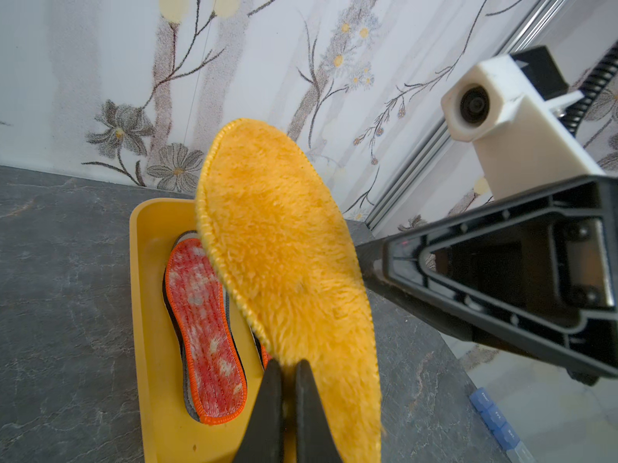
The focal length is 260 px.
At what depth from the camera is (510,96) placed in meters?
0.134

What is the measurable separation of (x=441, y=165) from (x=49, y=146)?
0.833 m

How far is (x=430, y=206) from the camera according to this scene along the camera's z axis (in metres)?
0.733

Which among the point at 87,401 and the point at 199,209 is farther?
the point at 87,401

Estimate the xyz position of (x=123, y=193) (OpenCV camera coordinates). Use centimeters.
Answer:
(-31.1, -6.0, 41.2)

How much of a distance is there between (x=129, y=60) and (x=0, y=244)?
0.276 meters

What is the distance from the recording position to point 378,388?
0.344ft

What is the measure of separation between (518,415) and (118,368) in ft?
2.385

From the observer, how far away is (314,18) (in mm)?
429

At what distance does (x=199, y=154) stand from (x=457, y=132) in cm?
45.5

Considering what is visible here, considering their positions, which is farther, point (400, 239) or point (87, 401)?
point (87, 401)

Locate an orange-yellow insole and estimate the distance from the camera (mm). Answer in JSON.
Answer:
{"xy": [276, 248], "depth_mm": 113}

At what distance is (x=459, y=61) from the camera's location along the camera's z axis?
0.606m

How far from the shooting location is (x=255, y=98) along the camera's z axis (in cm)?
47.2

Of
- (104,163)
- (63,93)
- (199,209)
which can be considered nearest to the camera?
(199,209)

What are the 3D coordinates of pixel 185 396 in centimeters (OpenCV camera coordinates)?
(-12.7, 15.8, 25.9)

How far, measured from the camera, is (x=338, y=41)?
470 millimetres

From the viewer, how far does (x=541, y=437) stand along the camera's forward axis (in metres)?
0.535
